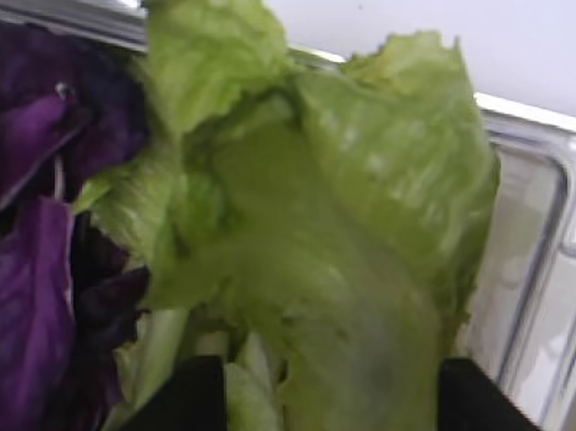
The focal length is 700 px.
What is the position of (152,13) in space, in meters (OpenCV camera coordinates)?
(-0.022, -0.033, 0.119)

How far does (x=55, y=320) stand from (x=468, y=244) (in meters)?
0.101

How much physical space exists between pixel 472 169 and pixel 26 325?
0.114 meters

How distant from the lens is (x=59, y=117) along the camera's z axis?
0.540 feet

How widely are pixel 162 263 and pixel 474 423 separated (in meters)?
0.053

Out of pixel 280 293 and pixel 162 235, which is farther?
pixel 280 293

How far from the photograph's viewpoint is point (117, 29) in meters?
0.163

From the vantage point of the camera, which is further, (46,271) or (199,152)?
(46,271)

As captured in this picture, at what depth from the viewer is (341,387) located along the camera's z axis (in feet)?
0.491

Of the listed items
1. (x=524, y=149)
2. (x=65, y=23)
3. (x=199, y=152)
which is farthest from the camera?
(x=65, y=23)

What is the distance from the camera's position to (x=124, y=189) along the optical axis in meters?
0.171

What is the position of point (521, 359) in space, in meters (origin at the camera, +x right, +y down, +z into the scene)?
(0.048, 0.029, 0.141)

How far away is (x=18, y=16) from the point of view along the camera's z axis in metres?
0.170

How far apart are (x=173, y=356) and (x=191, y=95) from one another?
0.070 metres

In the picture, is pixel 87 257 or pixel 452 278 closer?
pixel 452 278

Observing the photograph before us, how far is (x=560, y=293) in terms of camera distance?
13.6 centimetres

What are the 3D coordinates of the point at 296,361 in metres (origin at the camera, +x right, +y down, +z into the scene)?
(0.002, 0.032, 0.155)

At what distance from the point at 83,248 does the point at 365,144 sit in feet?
0.292

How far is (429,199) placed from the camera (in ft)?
0.378

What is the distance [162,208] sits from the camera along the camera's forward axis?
0.171 meters

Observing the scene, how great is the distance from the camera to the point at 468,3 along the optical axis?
0.570 ft

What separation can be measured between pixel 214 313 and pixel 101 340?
31mm

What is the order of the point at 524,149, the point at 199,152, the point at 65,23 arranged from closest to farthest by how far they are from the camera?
1. the point at 199,152
2. the point at 524,149
3. the point at 65,23
